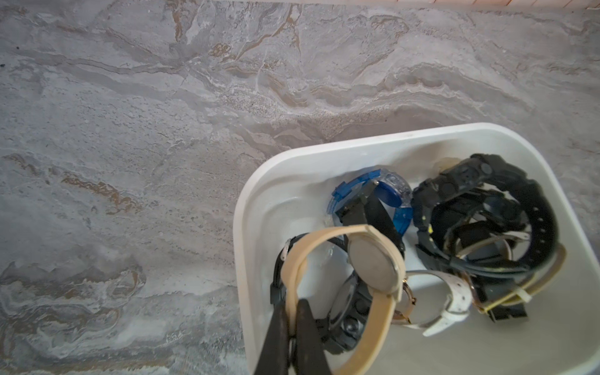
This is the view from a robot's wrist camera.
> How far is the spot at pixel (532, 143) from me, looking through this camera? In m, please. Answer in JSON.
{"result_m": 0.246}
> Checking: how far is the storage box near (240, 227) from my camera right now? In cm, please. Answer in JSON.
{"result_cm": 12.0}
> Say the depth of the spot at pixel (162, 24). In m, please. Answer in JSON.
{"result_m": 0.226}
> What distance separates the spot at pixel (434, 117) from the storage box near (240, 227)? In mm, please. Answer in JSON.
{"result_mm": 244}
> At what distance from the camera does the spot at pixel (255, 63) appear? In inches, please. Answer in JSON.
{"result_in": 9.0}
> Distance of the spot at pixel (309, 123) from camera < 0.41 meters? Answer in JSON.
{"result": true}
